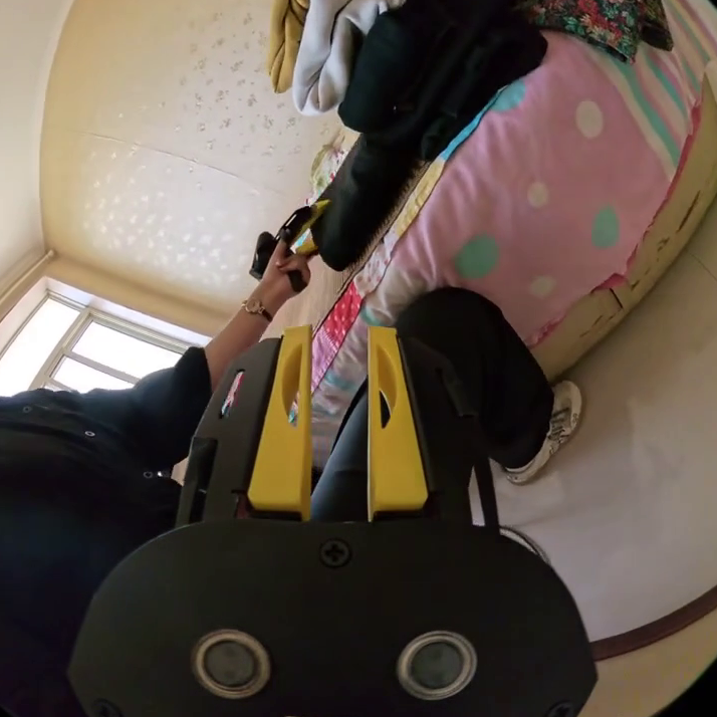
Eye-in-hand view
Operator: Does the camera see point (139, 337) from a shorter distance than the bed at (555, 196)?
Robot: no
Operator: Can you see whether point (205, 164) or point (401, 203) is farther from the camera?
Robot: It's point (205, 164).
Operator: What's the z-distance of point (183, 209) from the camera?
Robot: I'd estimate 1.61m.
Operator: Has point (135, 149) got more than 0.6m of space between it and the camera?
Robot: yes
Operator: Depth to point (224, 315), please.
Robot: 2.39m, roughly.
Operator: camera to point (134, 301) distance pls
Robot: Somewhere near 1.95m.
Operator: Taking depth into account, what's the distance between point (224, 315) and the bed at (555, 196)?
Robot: Looks like 2.60m.
